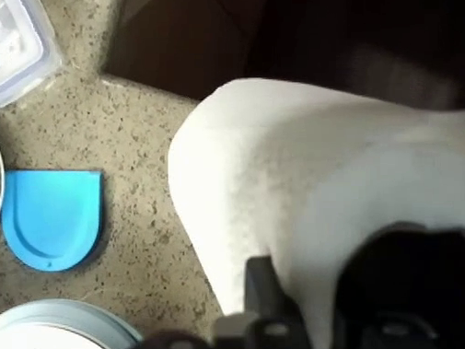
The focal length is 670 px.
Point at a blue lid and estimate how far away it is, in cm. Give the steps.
Position in the image: (52, 197)
Edges: (51, 271), (52, 171)
Apparent span = sqrt((52 - 51)^2 + (271 - 171)^2) = 100 px
Real span ≈ 10.1 cm
Depth = focal length * real span / apparent span = 670 * 10.1 / 100 = 67.7 cm
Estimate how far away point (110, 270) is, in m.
0.678
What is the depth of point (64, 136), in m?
0.683
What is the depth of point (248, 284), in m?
0.159
